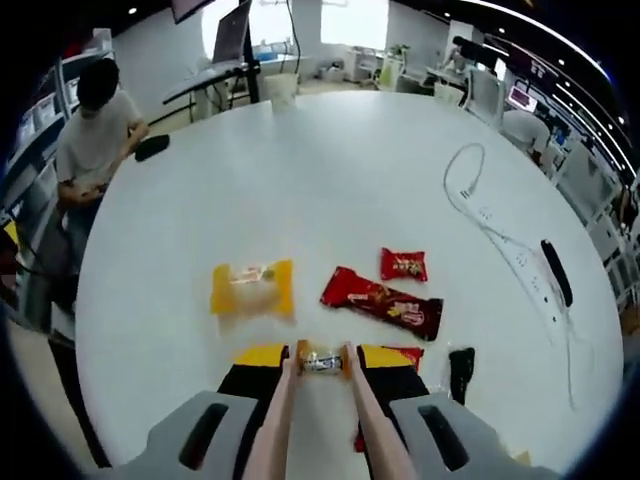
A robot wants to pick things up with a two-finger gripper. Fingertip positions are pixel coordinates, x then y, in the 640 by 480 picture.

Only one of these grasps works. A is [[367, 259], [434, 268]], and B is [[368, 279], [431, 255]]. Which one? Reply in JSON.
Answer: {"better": "A", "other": "slips"}

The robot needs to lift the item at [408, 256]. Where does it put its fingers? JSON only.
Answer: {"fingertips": [[365, 255], [437, 276]]}

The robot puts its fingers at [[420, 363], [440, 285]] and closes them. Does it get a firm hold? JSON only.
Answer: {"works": false, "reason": "blocked"}

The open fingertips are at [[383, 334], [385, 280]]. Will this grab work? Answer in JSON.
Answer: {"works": true}

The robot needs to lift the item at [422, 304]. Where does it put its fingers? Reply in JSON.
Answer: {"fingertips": [[374, 332], [391, 281]]}

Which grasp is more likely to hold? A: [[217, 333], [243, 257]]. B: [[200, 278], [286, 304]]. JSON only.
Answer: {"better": "A", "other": "slips"}

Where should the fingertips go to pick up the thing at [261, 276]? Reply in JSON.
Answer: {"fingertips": [[251, 327], [253, 257]]}

